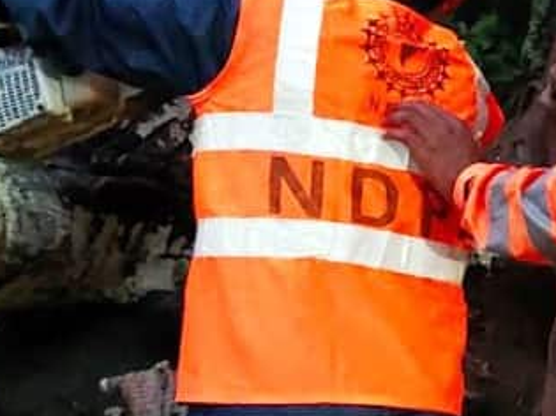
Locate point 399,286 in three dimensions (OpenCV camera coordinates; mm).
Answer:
(191, 123, 2271)

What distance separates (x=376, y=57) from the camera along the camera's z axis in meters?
2.24

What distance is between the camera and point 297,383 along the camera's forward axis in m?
2.20

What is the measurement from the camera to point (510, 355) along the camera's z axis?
3.51 metres

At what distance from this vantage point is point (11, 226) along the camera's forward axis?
305 cm

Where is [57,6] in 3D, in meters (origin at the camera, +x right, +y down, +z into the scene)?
(-0.34, -0.31, 2.22)

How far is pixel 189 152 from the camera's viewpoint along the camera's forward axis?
11.0ft

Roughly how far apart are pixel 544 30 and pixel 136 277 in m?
1.89

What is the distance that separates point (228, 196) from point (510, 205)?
43cm

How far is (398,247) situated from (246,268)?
244mm

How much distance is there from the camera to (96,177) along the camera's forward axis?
3.21m

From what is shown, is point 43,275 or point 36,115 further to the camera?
point 43,275

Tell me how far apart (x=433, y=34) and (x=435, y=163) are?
0.83 ft

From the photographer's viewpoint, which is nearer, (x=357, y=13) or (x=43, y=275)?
(x=357, y=13)

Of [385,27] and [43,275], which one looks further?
[43,275]

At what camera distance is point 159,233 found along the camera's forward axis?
11.0ft

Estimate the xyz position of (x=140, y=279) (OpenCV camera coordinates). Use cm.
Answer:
(-32, 17, 338)

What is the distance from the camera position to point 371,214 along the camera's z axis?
88.0 inches

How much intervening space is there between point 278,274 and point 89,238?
3.64 feet

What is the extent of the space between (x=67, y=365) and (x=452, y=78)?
124cm

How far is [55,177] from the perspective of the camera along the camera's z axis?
321 centimetres
